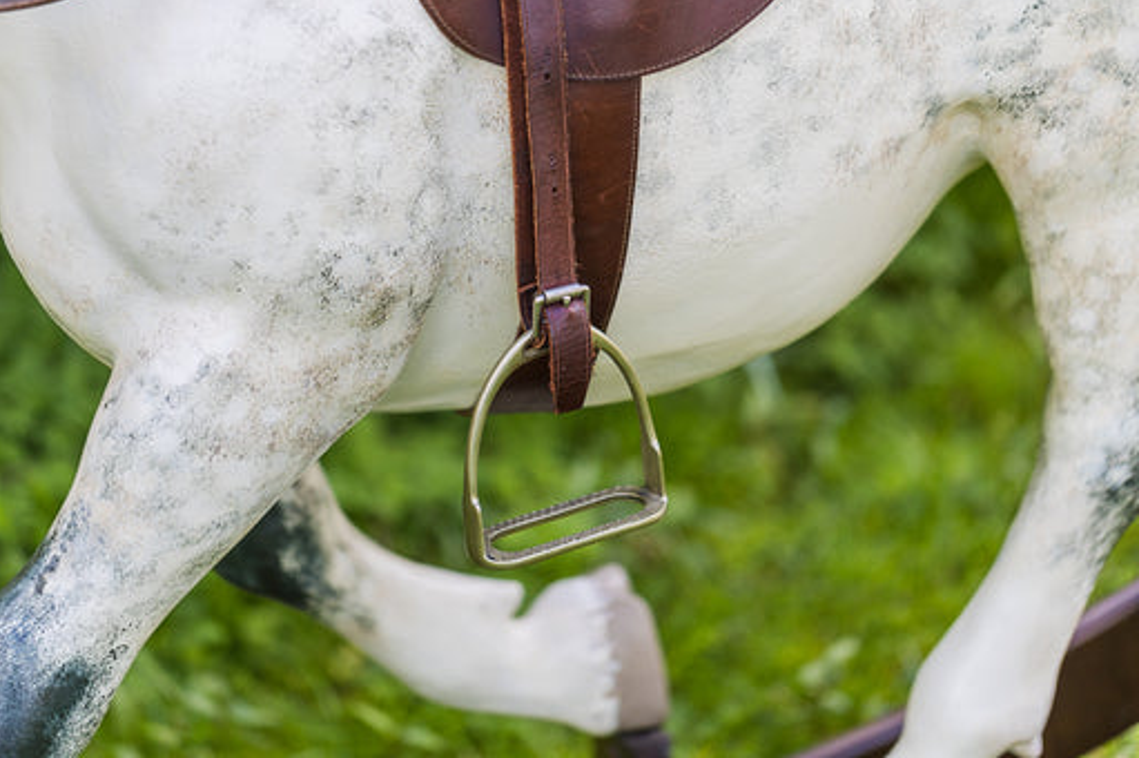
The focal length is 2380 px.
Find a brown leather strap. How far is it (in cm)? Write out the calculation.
Location: (591, 212)
Edge pixels: (542, 409), (627, 79)
Apparent size = √((627 - 542)² + (409 - 79)²) = 341 px
Real size ≈ 15.0 cm
Distance = focal length × real size / apparent size = 2380 × 15.0 / 341 = 104.7 cm
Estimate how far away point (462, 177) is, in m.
1.029
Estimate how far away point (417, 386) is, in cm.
111.4
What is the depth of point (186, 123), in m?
0.990
